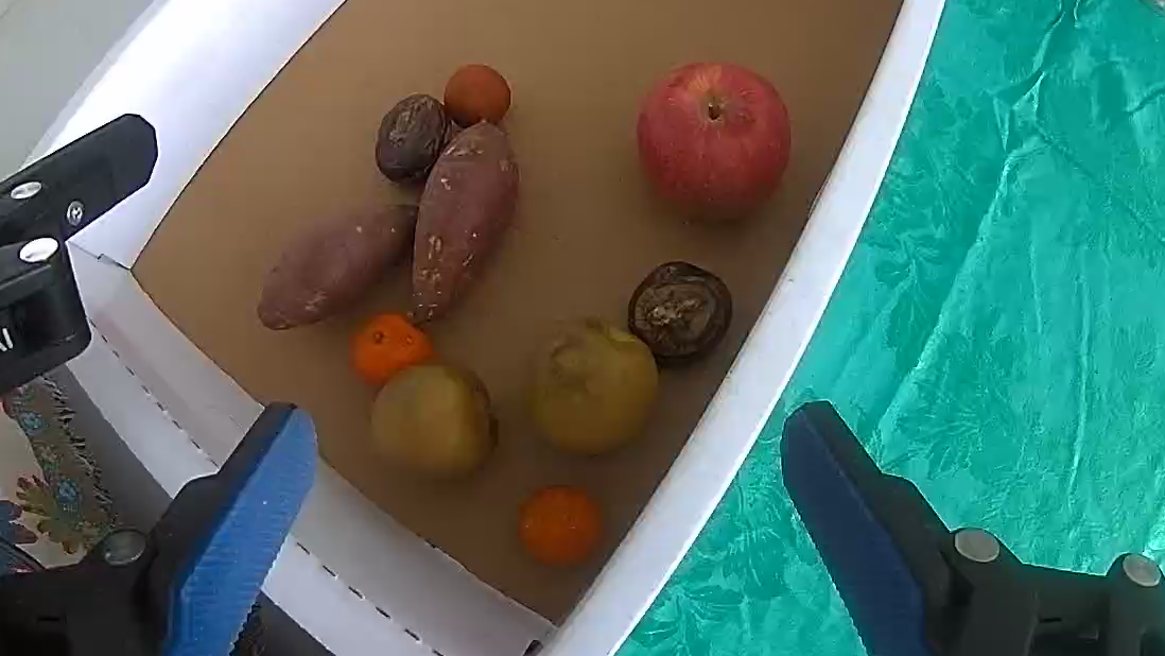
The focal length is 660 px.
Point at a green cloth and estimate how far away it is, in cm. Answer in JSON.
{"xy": [1103, 318], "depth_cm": 24.6}
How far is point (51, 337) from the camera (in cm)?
8.3
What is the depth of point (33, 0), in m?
1.35
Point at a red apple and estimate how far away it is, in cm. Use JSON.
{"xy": [714, 127], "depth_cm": 25.0}
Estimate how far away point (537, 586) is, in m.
0.23
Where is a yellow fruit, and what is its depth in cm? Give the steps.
Position in the image: (596, 376)
Edges: (583, 453), (605, 321)
Apparent span = sqrt((605 - 583)**2 + (453 - 321)**2) = 134 px
Real span ~ 4.9 cm
Depth = focal length * real span / apparent span = 660 * 4.9 / 134 = 24.1 cm
